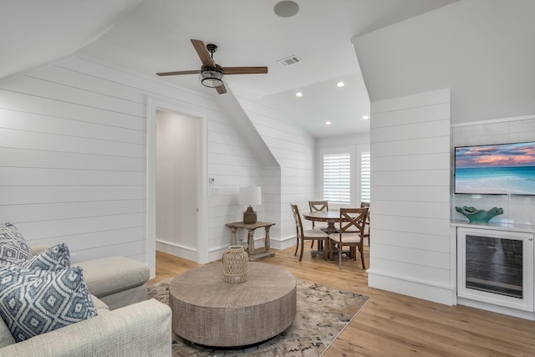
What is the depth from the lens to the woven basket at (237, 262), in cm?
248.0
